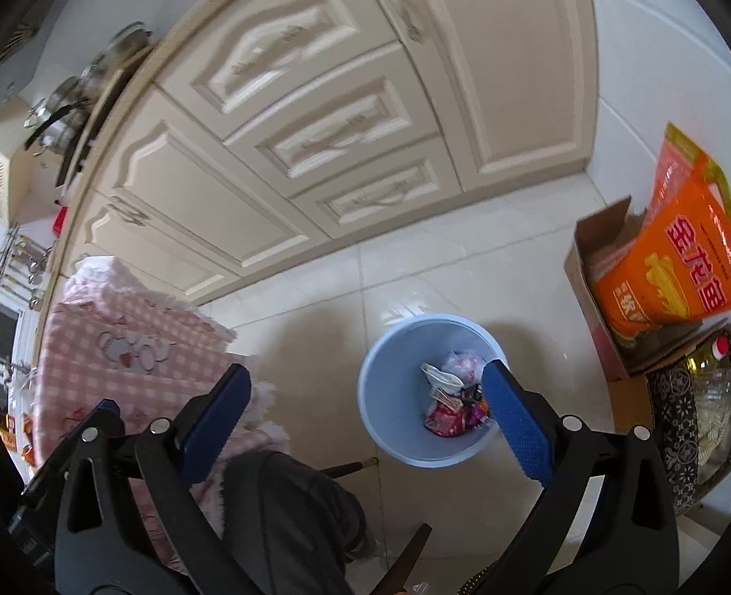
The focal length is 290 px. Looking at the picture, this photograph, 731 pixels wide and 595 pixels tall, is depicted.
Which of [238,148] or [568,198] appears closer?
[238,148]

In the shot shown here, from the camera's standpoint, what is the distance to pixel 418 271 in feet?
2.646

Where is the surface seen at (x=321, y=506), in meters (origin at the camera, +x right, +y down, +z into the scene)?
(-0.052, 0.245, 0.271)

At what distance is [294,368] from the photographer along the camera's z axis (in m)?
0.894

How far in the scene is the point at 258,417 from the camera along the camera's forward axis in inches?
14.90

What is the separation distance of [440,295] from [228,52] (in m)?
0.739

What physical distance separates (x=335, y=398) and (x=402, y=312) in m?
0.312

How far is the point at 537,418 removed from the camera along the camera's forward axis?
73mm

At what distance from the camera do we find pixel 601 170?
0.538 metres

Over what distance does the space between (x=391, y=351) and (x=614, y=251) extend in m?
0.576

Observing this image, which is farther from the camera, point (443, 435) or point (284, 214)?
point (284, 214)

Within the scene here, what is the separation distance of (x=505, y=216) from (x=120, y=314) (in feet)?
3.010

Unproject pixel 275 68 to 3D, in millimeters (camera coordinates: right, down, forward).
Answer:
(-157, -391, 365)

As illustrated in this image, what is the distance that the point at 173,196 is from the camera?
0.599 m

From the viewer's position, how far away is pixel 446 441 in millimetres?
514

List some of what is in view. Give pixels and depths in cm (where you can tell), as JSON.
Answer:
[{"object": "bin", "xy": [388, 392], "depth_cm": 53.7}, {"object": "cardboard box", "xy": [598, 298]}, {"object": "orange bag", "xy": [674, 261]}, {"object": "trash", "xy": [451, 401], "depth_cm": 57.3}]

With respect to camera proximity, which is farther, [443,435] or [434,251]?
[434,251]

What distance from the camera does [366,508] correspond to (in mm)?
637
